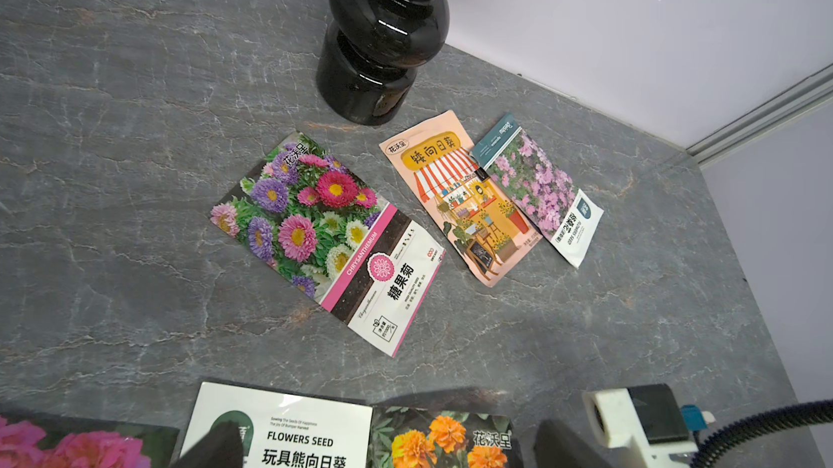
> how far is the orange packet @ (486, 228) in front of gripper along the direction its pointing
(Unit: cm) Number only.
25.6
> If the hand keeps moving straight where it points, how far until the fingertips are level with the lilac-flowered packet @ (543, 191)? (Unit: cm) Number only.
32.5
> Tell me whether the lilac-flowered packet @ (543, 191) sits left of the fingers. Yes or no?
no
> Relative to the hand, does the orange packet @ (486, 228) fall on the left or right?
right
